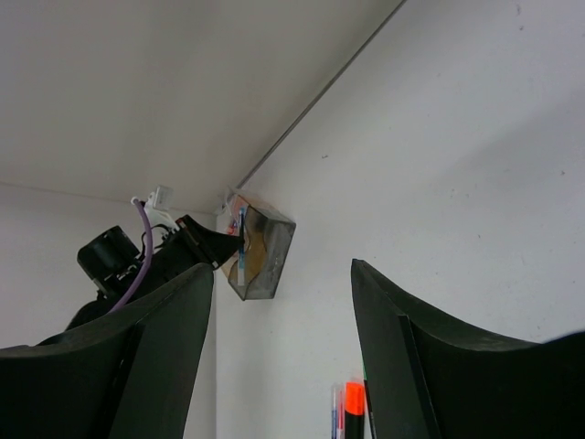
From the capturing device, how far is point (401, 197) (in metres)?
0.44

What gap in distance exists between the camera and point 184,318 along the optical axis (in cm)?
11.0

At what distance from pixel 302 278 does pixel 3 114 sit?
618mm

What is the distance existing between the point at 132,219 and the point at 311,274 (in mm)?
610

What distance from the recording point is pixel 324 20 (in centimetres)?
53.5

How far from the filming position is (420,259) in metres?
0.40

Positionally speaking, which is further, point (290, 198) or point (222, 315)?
point (222, 315)

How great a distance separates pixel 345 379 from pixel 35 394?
474mm

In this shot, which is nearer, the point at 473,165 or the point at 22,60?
the point at 473,165

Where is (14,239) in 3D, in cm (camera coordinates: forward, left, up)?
(81.1, 63.7, -3.9)

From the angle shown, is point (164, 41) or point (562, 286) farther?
point (164, 41)

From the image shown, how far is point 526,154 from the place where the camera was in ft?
1.04

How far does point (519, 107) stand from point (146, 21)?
494mm

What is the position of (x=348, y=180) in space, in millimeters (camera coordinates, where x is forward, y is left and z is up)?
(535, -80, 61)

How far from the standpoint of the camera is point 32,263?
809 millimetres

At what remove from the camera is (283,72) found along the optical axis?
24.41 inches

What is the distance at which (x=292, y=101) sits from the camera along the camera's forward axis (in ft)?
2.25
